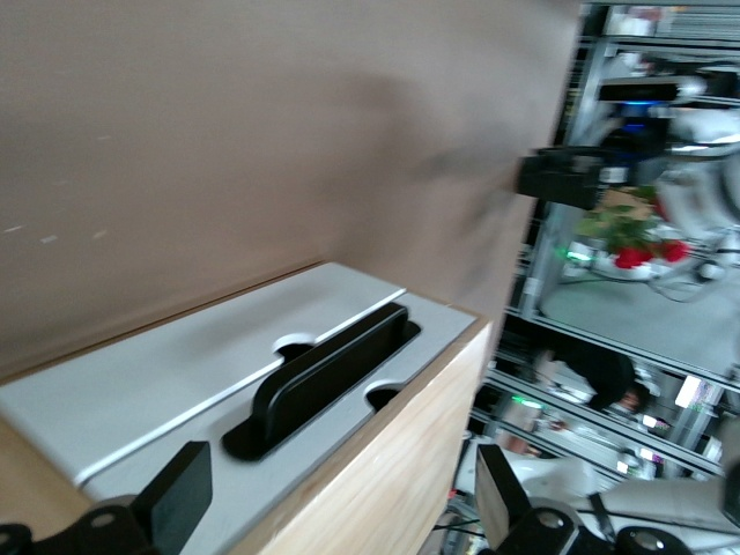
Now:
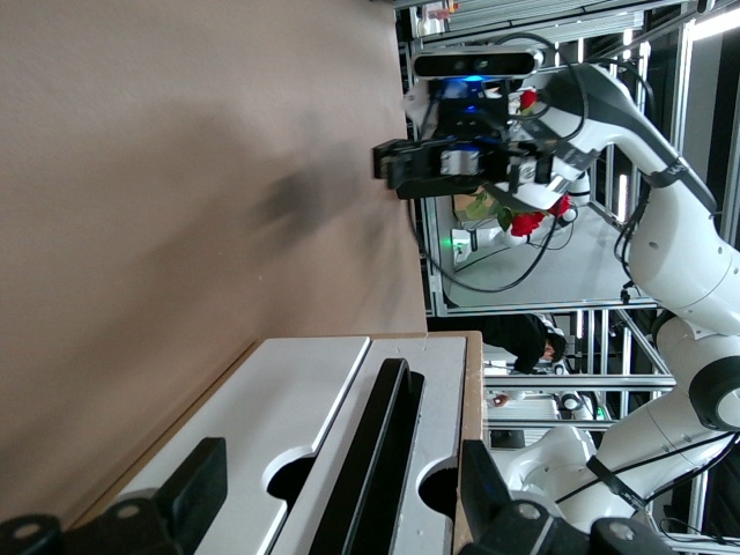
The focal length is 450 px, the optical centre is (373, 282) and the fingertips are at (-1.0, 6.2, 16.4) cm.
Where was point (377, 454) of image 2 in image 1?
[341, 353]
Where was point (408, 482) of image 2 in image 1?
[363, 384]
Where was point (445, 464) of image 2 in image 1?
[396, 386]
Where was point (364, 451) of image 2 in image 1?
[331, 346]
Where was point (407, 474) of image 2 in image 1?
[364, 379]
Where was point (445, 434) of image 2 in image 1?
[409, 369]
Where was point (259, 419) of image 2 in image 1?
[292, 310]
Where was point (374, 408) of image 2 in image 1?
[359, 326]
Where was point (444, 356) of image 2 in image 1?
[448, 324]
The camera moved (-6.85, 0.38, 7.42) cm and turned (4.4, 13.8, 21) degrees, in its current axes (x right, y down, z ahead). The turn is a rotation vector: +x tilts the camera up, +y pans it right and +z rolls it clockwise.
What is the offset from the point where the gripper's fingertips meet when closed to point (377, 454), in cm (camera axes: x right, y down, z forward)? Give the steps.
Match in image 1: (341, 353)
Lens distortion: small
With the camera's turn undone = (341, 353) rotated by (-4.4, -13.8, -21) degrees = (265, 420)
Disparity in x = 265 - 377 = -112 px
Pixels from centre = 265 - 373 = -108 px
Depth = (focal length · move right - pixels from centre · move ahead) / disparity = (450 · (-6.85) - (-108) · 7.42) / (-112) = (-3082.5 - (-801.36)) / (-112) = -2281.14 / (-112) = 20.4 cm
Right of the camera = (x - centre x) · depth / focal length = (377 - 373) · 20.4 / 450 = 0.2 cm
Down from the camera = (y - centre y) · depth / focal length = (454 - 282) · 20.4 / 450 = 7.8 cm
From the fingertips = (right, down, depth) - fingertips = (0.2, 7.8, 20.4) - (-1.0, 6.2, 16.4) = (1.2, 1.6, 4.0) cm
Between the fingers? no
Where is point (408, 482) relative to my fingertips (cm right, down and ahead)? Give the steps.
Match in image 1: (363, 384)
Lens distortion: small
With the camera's turn undone = (363, 384) rotated by (-4.4, -13.8, -21) degrees = (299, 440)
Disparity in x = 299 - 408 = -109 px
Pixels from centre = 299 - 373 = -74 px
Depth = (focal length · move right - pixels from centre · move ahead) / disparity = (450 · (-6.85) - (-74) · 7.42) / (-109) = (-3082.5 - (-549.08)) / (-109) = -2533.42 / (-109) = 23.2 cm
Right of the camera = (x - centre x) · depth / focal length = (408 - 373) · 23.2 / 450 = 1.8 cm
Down from the camera = (y - centre y) · depth / focal length = (482 - 282) · 23.2 / 450 = 10.3 cm
From the fingertips = (right, down, depth) - fingertips = (1.8, 10.3, 23.2) - (-1.0, 6.2, 16.4) = (2.8, 4.1, 6.8) cm
Between the fingers? no
